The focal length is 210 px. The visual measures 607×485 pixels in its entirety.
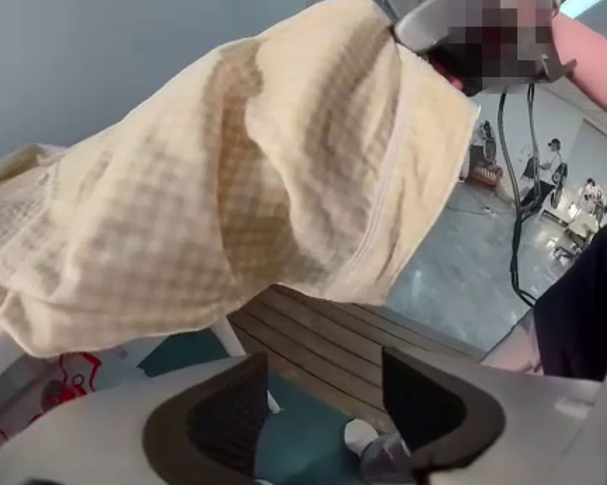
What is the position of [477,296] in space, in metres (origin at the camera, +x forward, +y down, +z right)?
(1.401, 0.439, 1.430)

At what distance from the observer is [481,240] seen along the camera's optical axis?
2021mm

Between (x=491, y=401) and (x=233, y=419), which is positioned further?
(x=233, y=419)

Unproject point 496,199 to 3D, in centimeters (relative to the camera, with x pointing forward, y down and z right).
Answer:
(303.5, -84.2, 357.0)

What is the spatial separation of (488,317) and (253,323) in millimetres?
1695

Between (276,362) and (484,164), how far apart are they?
4.71 metres

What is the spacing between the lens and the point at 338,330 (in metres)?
1.06

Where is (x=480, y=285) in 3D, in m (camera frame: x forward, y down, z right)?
(1.496, 0.368, 1.550)

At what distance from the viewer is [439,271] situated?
5.350 feet

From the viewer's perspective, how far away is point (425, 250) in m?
1.84

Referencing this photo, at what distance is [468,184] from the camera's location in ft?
11.20

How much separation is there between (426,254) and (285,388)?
5.593 ft

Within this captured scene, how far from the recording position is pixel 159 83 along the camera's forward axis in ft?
1.88

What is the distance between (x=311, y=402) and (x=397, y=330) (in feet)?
2.28

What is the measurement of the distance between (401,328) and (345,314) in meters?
0.36

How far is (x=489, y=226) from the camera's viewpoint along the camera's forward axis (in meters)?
2.29

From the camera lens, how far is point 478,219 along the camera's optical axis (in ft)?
7.87

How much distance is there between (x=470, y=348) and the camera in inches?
39.59
